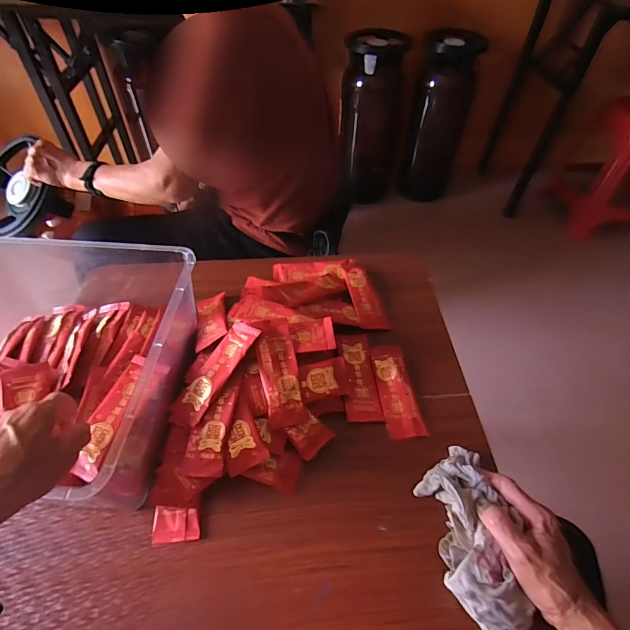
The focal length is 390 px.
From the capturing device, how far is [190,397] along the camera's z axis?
0.460 m

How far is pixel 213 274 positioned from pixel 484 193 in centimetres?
144.4

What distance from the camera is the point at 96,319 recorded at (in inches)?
20.77

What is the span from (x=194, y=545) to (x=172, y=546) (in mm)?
22

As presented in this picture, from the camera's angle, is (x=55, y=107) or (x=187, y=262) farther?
(x=55, y=107)

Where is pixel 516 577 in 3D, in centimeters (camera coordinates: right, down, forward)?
(17.9, 23.4, 34.6)

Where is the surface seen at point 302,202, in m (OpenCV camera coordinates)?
(-0.028, -0.248, 0.856)

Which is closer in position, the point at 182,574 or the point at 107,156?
the point at 182,574

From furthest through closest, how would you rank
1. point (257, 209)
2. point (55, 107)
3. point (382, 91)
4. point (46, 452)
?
point (382, 91) → point (55, 107) → point (257, 209) → point (46, 452)

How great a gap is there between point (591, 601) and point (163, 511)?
41.2 centimetres

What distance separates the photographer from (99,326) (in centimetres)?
51.5

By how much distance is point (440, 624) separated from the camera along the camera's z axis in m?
0.370

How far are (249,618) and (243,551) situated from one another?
0.181ft

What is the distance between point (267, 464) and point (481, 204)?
166.3cm

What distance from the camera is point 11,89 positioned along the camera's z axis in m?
1.741

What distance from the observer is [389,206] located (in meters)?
1.783

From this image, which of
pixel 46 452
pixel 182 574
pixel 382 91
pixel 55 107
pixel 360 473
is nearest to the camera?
pixel 46 452

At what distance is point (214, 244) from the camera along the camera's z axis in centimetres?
88.8

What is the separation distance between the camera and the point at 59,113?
4.027 feet

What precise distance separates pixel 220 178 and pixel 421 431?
655 millimetres

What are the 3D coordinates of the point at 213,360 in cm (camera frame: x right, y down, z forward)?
(-12.7, 5.7, 48.4)

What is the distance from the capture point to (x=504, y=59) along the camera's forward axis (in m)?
1.592

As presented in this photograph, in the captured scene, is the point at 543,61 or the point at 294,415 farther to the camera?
the point at 543,61
